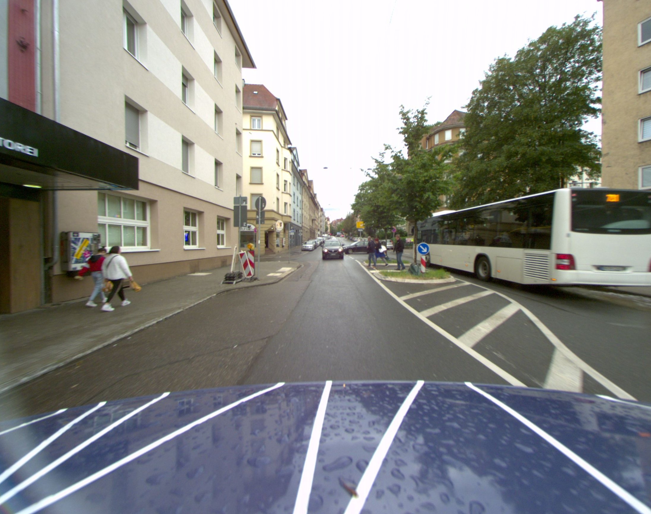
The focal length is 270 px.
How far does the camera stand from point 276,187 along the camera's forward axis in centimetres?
3309

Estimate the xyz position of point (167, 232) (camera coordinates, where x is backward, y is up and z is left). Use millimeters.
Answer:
(-11700, 1061, 6759)

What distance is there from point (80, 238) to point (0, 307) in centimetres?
215

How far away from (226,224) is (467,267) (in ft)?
49.1

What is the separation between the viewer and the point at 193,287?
34.6 ft

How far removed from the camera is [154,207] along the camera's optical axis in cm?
1093

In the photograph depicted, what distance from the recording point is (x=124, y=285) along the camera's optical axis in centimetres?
676

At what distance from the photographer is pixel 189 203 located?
1332 cm

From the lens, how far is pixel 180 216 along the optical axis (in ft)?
41.4

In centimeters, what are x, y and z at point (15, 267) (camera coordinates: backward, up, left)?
(-628, -22, 704)

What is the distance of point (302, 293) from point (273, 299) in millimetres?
1151

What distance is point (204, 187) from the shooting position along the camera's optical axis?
1464 centimetres

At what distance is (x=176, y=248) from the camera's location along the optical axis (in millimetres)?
12353

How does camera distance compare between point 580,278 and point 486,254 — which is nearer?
point 580,278

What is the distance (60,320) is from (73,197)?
344 cm

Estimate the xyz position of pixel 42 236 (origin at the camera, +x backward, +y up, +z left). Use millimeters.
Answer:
(-6843, 533, 7033)

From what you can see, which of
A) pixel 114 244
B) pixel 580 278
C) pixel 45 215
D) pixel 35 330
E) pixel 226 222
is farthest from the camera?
pixel 226 222

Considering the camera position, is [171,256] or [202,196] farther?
[202,196]

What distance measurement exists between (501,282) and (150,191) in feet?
43.7

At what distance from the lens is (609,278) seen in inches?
248

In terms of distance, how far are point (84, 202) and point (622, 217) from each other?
552 inches

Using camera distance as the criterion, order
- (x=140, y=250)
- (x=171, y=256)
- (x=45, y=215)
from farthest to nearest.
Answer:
(x=171, y=256) → (x=140, y=250) → (x=45, y=215)

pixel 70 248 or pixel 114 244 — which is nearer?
pixel 70 248
